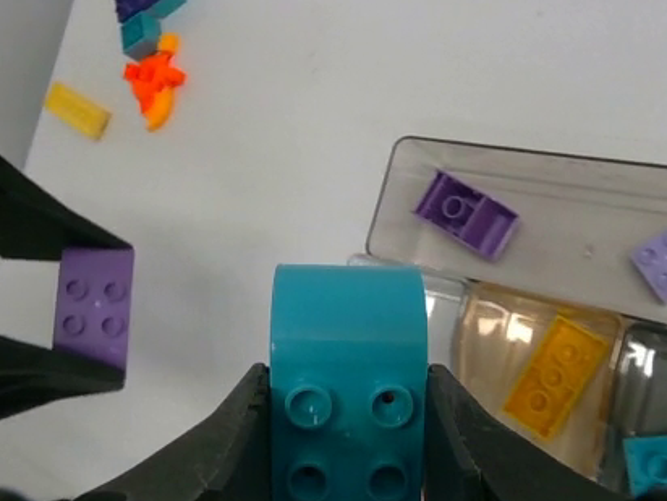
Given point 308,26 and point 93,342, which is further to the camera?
point 308,26

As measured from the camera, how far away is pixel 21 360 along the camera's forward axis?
0.25m

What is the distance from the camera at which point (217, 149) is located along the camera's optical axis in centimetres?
55.2

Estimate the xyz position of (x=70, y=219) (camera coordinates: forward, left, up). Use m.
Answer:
(0.301, 0.122, 0.014)

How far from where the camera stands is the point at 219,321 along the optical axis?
1.679ft

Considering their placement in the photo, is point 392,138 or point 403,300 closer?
point 403,300

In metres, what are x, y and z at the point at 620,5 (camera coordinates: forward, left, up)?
(0.392, -0.178, 0.151)

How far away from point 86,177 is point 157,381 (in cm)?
23.2

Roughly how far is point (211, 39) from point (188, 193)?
143 mm

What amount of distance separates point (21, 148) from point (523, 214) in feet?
2.06

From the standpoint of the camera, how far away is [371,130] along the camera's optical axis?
47.1 cm

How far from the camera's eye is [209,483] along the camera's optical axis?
0.261 ft

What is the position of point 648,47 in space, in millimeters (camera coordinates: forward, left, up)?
(377, -189, 121)

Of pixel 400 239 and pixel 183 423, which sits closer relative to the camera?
pixel 400 239

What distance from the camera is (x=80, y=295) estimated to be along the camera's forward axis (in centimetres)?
28.7

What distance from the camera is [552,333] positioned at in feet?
1.16

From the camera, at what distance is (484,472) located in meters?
0.08

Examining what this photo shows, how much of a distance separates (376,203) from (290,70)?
0.15 metres

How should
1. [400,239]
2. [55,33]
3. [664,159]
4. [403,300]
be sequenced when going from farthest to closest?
[55,33], [400,239], [664,159], [403,300]

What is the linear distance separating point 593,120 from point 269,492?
340 millimetres

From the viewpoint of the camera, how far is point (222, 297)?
51.6 centimetres

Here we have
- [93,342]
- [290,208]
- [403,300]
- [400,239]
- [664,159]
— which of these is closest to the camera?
[403,300]

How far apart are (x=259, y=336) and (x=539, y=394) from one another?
8.68 inches
